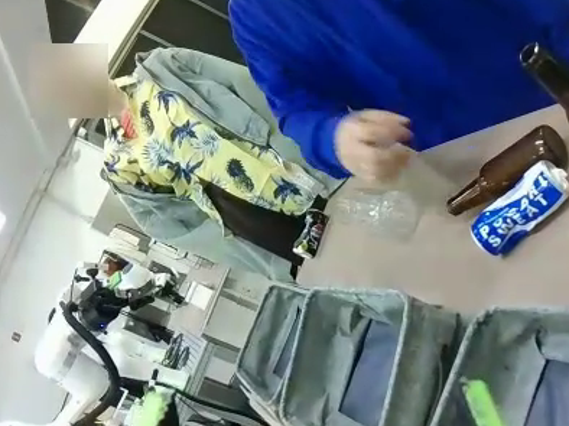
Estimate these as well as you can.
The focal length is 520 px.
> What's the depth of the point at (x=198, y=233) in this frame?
I'd say 59.4 in.
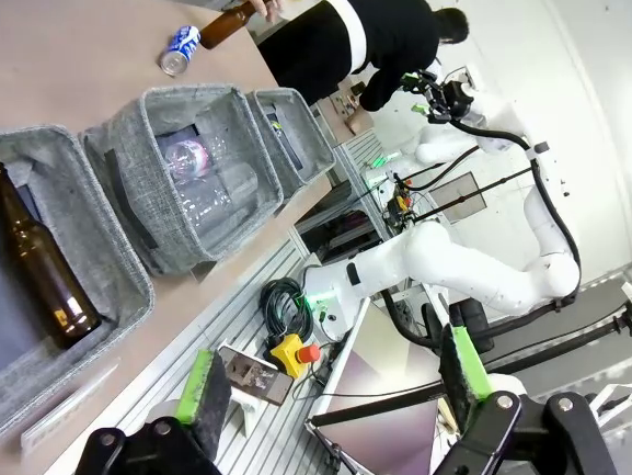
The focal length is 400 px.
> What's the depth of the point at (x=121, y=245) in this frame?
I'd say 14.5 in.
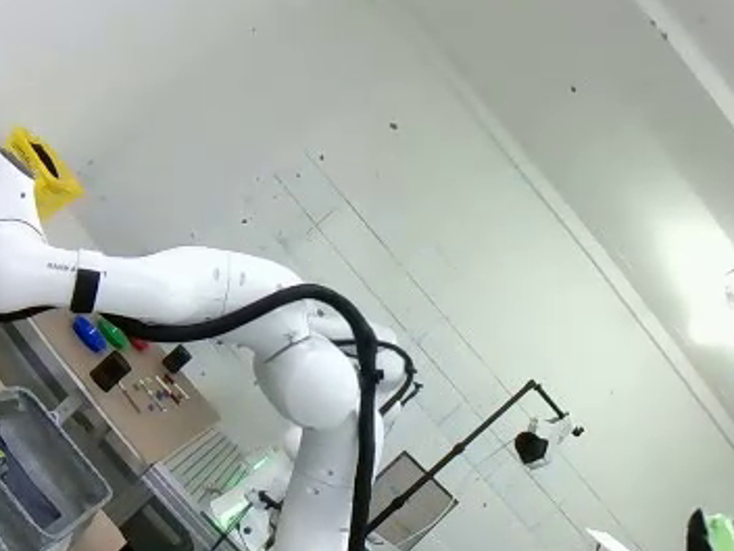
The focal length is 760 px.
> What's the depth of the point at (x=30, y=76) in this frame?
I'd say 97.8 in.
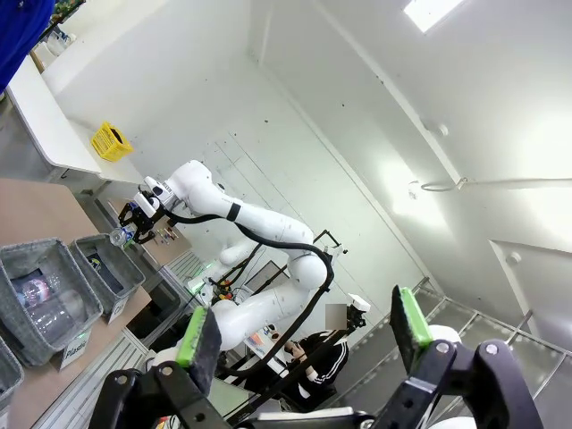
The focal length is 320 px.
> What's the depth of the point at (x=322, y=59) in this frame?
I'd say 95.1 in.
